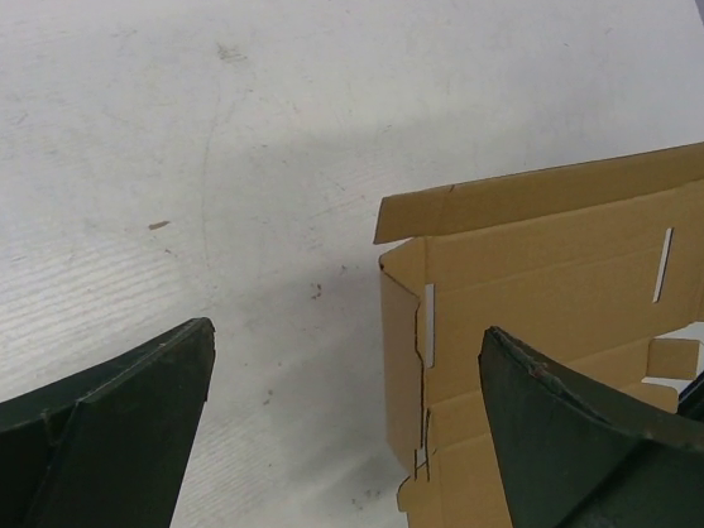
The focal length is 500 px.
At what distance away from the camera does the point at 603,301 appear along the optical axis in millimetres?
227

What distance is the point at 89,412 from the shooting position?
0.084 metres

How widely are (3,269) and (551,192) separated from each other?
280mm

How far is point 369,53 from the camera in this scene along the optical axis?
1.296 feet

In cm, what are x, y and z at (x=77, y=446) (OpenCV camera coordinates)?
(-4.5, 3.0, 8.1)

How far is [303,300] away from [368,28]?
0.732 ft

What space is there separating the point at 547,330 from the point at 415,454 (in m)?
0.081

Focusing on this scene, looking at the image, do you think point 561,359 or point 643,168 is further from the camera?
point 561,359

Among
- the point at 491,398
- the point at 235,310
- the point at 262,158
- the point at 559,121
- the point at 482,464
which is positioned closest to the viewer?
the point at 491,398

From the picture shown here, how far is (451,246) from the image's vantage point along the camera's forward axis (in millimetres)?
191

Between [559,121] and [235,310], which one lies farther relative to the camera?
[559,121]

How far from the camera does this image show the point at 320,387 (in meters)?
0.342

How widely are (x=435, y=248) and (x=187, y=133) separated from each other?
0.208 meters

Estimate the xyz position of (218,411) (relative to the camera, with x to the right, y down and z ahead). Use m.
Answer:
(-0.084, 0.092, 0.310)

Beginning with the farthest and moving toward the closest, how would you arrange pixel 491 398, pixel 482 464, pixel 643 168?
1. pixel 482 464
2. pixel 643 168
3. pixel 491 398

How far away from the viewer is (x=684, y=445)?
0.061 meters

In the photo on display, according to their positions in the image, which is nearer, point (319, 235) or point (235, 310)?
point (235, 310)

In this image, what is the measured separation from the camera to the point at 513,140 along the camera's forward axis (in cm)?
45.3

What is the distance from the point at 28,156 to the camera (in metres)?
0.283

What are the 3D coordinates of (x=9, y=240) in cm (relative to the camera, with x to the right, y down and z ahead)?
(-18.7, -1.3, 27.3)

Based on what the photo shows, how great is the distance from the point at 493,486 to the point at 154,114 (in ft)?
0.951

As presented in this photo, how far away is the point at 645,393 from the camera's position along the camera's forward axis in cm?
25.6

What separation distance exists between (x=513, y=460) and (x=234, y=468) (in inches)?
9.47
